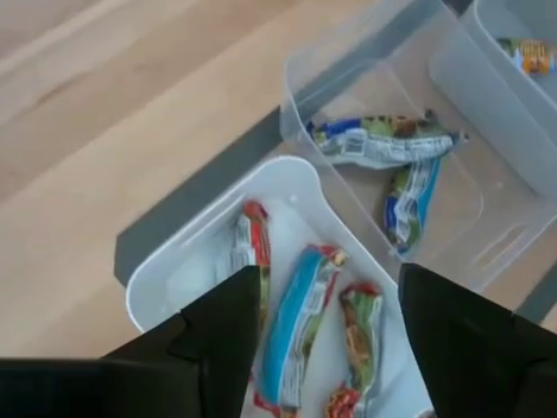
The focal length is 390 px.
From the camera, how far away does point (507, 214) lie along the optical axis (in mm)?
350

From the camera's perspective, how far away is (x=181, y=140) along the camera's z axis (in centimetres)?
31.7

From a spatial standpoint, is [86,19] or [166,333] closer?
[166,333]

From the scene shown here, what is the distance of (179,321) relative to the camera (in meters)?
0.071

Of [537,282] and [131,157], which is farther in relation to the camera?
[537,282]

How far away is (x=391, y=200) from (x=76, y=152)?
256mm

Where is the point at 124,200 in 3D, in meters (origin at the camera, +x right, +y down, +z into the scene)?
(-0.121, -0.007, 0.302)

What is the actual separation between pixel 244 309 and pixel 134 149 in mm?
259

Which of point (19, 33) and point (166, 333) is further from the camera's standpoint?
point (19, 33)

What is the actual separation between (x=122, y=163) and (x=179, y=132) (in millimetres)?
51

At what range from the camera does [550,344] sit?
59 mm

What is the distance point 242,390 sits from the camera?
8.7 cm

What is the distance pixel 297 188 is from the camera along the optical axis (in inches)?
10.83

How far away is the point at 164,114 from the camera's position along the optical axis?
31.8 cm

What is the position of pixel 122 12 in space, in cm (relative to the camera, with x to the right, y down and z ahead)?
(-13.2, -16.7, 32.7)

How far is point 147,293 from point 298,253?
11.9 centimetres

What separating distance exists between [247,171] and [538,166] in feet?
0.810

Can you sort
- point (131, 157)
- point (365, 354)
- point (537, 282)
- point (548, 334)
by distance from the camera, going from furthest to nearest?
1. point (537, 282)
2. point (131, 157)
3. point (365, 354)
4. point (548, 334)

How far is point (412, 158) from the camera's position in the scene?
300mm

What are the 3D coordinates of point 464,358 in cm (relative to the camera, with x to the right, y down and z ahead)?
(3.4, 2.7, 6.9)

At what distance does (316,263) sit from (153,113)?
0.588 ft

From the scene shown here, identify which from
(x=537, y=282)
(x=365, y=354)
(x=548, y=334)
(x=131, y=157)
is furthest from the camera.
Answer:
(x=537, y=282)

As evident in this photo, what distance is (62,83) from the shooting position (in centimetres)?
30.9
